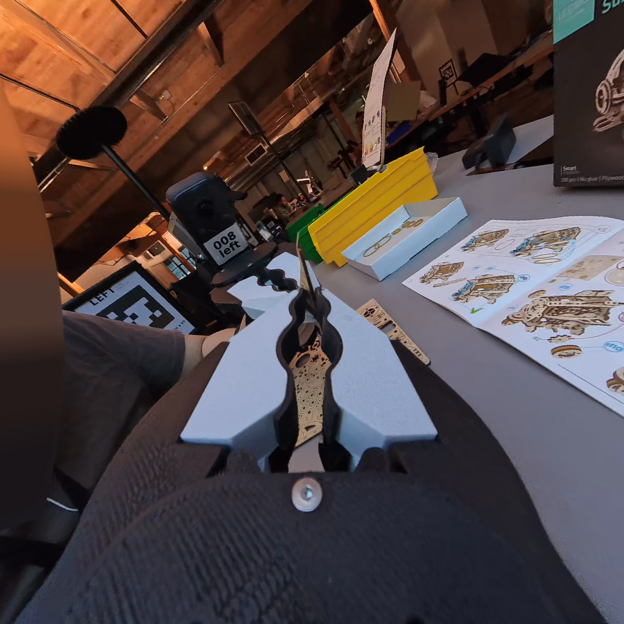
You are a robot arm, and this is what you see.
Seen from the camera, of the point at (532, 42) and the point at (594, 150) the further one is the point at (532, 42).
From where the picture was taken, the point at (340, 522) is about 46 mm away.
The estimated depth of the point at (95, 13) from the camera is 2596 mm.
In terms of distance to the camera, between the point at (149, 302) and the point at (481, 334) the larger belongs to the point at (149, 302).
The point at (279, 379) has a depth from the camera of 80 mm.
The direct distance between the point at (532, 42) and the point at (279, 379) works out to 2959 mm.
